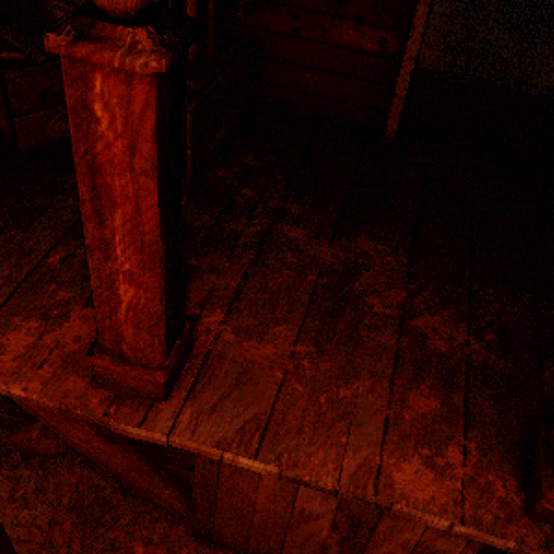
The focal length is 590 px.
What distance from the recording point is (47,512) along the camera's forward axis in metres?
3.31

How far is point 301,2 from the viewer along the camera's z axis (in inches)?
161

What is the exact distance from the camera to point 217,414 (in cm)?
273

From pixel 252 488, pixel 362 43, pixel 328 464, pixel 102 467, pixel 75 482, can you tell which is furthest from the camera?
pixel 362 43

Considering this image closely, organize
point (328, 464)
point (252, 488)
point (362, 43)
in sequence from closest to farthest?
point (328, 464)
point (252, 488)
point (362, 43)

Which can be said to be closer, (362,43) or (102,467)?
(102,467)

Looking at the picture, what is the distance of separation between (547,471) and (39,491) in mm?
2614

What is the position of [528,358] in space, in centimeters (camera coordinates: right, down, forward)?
(135, 42, 316)

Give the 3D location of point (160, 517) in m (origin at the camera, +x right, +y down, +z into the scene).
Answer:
(-0.63, 1.30, 3.38)

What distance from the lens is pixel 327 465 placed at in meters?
2.61

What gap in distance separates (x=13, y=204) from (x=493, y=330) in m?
2.88

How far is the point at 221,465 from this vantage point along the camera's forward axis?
274 centimetres

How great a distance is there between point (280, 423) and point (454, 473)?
79cm

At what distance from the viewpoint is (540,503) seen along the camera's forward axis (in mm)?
2497

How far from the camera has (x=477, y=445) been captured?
9.04 ft

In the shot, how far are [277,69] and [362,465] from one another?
309 centimetres

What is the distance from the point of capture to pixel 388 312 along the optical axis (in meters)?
3.27

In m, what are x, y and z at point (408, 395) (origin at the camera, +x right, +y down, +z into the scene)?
(0.64, 0.56, 2.89)

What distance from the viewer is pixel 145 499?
11.0 feet

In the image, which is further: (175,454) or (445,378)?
(175,454)

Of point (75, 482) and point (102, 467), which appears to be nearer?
point (102, 467)

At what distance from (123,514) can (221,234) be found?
5.36 ft

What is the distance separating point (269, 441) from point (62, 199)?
2.02 metres
